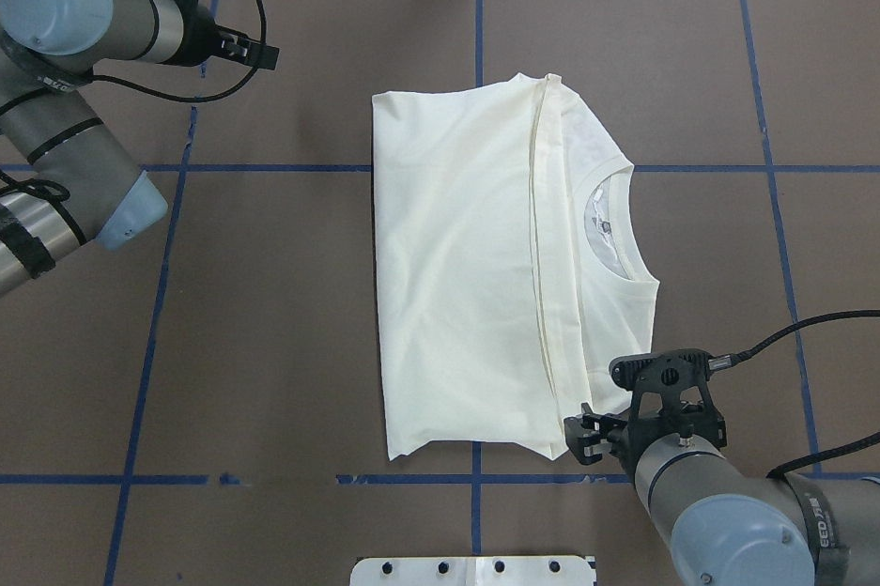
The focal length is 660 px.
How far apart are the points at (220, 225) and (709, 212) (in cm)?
65.0
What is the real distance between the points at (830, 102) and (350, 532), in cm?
85.3
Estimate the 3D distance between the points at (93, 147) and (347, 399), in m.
0.382
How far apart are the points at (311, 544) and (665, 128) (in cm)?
69.7
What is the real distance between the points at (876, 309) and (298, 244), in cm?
74.1
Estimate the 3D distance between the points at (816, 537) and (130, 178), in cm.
65.0
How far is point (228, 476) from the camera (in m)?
0.755
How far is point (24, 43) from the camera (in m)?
0.543
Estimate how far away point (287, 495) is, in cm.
74.8
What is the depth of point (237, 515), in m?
0.738
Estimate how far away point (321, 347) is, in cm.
80.8
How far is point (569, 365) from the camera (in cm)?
78.7
